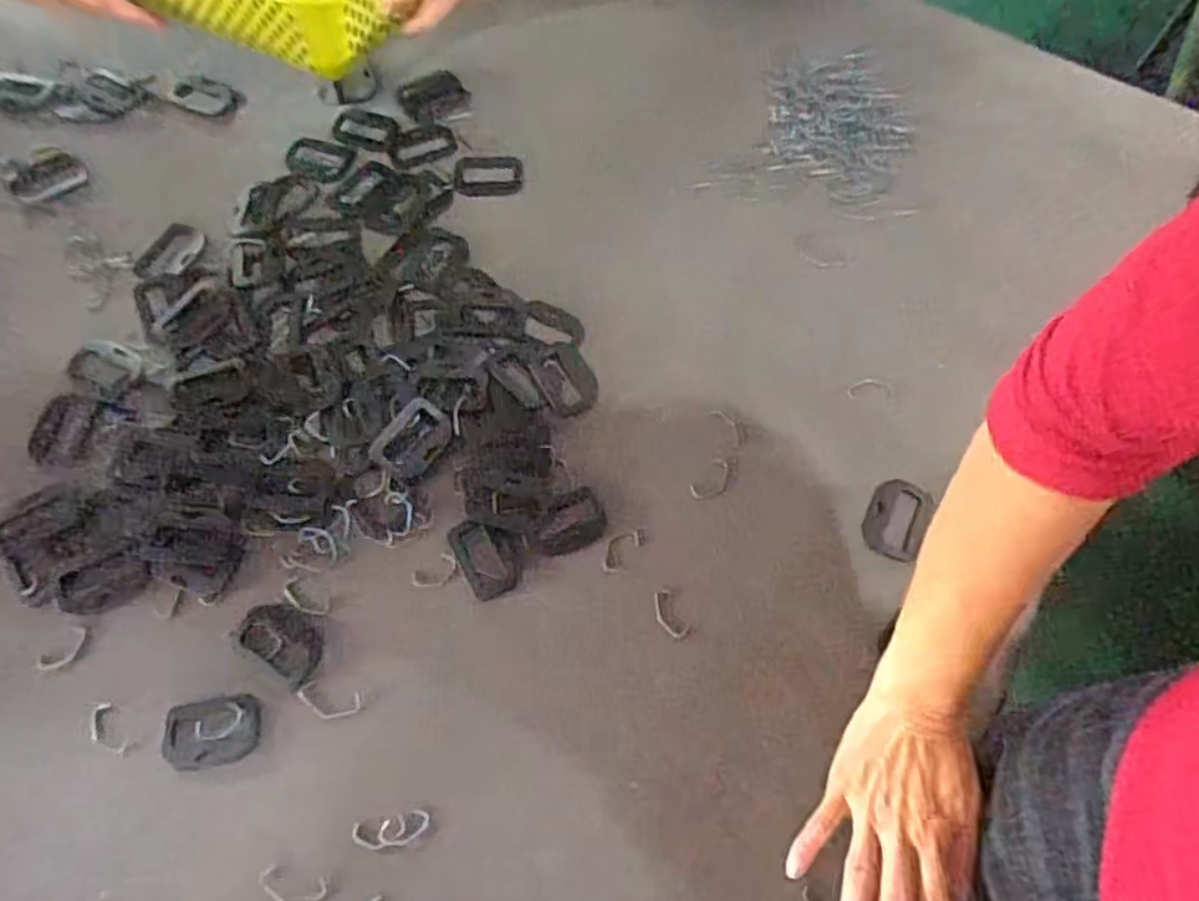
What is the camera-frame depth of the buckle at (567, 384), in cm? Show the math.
Opposite edges: (547, 345), (582, 413)
Actual span across the line of sight ≈ 6.2 cm
Apparent span = √((582 - 547)² + (413 - 345)²) = 76 px
Focal length ≈ 750 px
Distance = focal length · actual span / apparent span = 750 · 6.2 / 76 = 61.2 cm
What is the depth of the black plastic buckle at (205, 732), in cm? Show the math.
Opposite edges: (161, 742), (262, 722)
Actual span across the line of sight ≈ 6.7 cm
Apparent span = √((262 - 161)² + (742 - 722)²) = 103 px
Distance = focal length · actual span / apparent span = 750 · 6.7 / 103 = 48.8 cm
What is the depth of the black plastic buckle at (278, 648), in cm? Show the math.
Opposite edges: (249, 609), (320, 665)
Actual span across the line of sight ≈ 6.2 cm
Apparent span = √((320 - 249)² + (665 - 609)²) = 90 px
Distance = focal length · actual span / apparent span = 750 · 6.2 / 90 = 51.7 cm
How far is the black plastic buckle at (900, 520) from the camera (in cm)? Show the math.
Opposite edges: (908, 481), (882, 556)
Actual span across the line of sight ≈ 6.0 cm
Apparent span = √((908 - 882)² + (556 - 481)²) = 79 px
Distance = focal length · actual span / apparent span = 750 · 6.0 / 79 = 57.0 cm
